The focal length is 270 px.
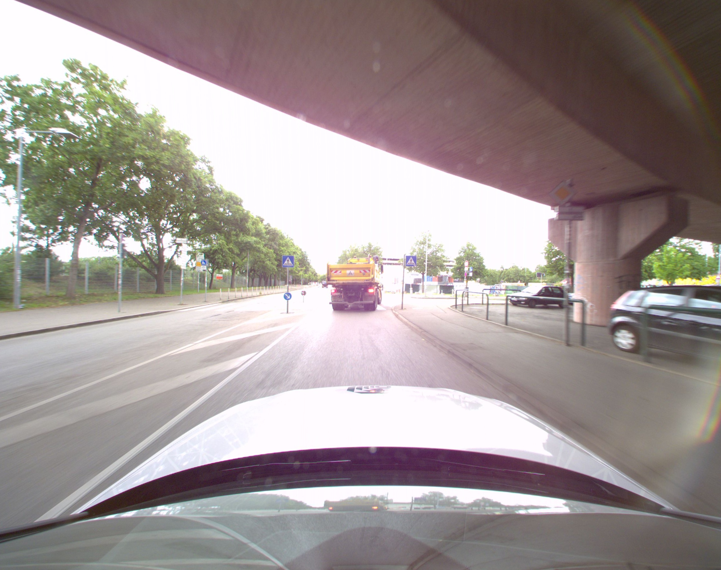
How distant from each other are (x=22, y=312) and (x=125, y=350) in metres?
10.9

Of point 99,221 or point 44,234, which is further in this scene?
point 99,221

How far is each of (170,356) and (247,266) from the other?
4744 cm

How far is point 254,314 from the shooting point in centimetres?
1295

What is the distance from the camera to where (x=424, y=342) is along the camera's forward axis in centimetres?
676

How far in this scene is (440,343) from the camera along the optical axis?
622 cm

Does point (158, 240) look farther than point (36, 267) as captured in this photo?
Yes

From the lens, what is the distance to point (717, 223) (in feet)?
42.2

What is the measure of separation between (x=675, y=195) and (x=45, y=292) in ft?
99.6

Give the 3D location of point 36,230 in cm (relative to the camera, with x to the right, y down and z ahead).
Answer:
(-1993, -317, 1632)

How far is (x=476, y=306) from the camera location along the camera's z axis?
16.4 meters

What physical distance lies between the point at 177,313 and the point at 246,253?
36.1 m

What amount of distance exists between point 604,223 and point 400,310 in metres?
8.91

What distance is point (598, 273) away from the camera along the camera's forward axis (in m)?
10.2

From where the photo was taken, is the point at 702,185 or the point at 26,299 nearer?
the point at 702,185

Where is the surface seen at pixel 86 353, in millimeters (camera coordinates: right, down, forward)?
(-6129, 1526, 5922)

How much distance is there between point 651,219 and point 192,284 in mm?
38414

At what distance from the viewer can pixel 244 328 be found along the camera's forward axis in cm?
892

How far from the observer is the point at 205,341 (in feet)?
23.0

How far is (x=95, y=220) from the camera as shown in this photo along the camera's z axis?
685 inches

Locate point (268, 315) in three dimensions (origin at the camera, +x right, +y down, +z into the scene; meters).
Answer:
(-4.50, 1.48, 12.56)

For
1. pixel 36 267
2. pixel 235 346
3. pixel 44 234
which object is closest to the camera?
pixel 235 346

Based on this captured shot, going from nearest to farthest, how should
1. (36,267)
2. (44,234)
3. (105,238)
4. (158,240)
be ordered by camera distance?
(44,234)
(36,267)
(105,238)
(158,240)
